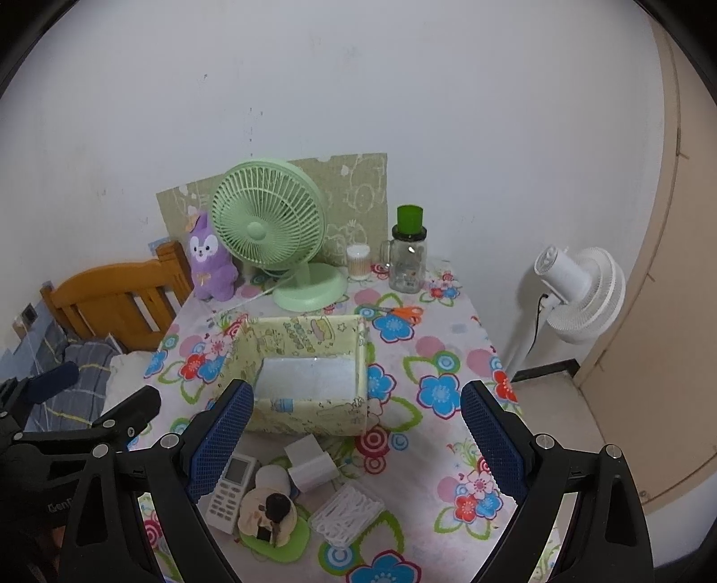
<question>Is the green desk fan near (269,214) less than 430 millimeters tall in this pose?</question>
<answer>Yep</answer>
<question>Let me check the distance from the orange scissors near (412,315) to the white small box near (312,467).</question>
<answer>359 millimeters</answer>
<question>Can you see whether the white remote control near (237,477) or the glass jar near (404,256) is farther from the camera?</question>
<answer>The glass jar</answer>
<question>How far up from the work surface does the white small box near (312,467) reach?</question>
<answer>44 millimeters</answer>
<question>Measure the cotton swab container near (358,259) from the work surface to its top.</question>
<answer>74 millimeters</answer>
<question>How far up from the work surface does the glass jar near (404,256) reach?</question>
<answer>134 millimeters</answer>
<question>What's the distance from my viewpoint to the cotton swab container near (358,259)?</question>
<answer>622 millimeters</answer>
